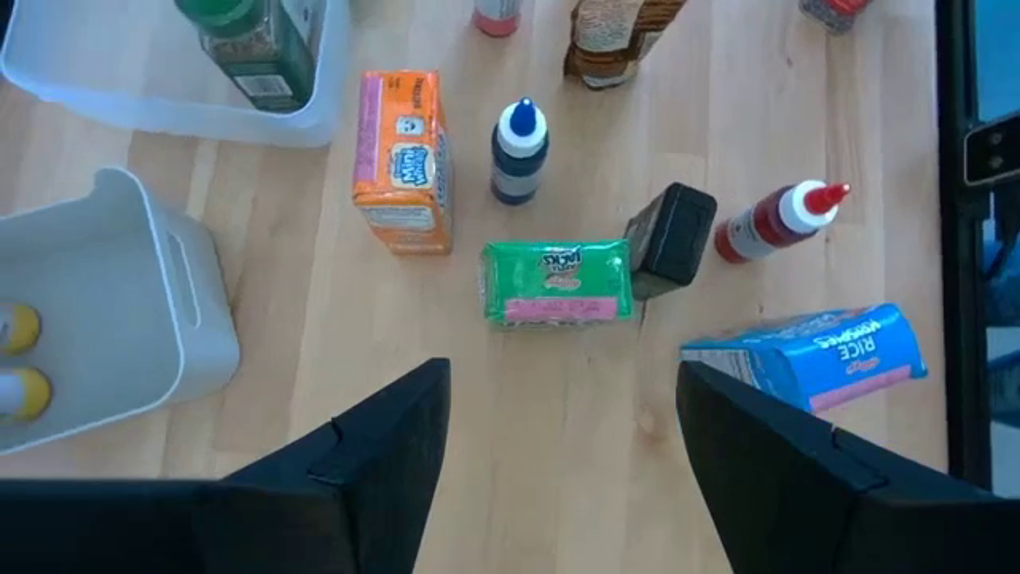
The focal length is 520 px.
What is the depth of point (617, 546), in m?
0.351
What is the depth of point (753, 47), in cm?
40.7
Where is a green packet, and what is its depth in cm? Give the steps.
Position in the image: (550, 281)
Opposite edges: (480, 285), (630, 281)
Size in pixels = √((630 − 480)² + (285 − 281)²) = 150 px
True size ≈ 7.3 cm
Depth = focal length × true size / size in pixels = 520 × 7.3 / 150 = 25.3 cm
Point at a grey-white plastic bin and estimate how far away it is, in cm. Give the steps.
Position in the image: (107, 257)
Opposite edges: (63, 203), (127, 417)
Size in pixels = √((127 − 63)² + (417 − 203)²) = 223 px
True size ≈ 14.2 cm
Depth = focal length × true size / size in pixels = 520 × 14.2 / 223 = 33.1 cm
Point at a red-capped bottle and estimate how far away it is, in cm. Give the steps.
Position in the image: (799, 208)
Opposite edges: (771, 194), (795, 243)
Size in pixels = √((795 − 771)² + (243 − 194)²) = 55 px
True size ≈ 3.2 cm
Depth = focal length × true size / size in pixels = 520 × 3.2 / 55 = 30.3 cm
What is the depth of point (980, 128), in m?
0.379
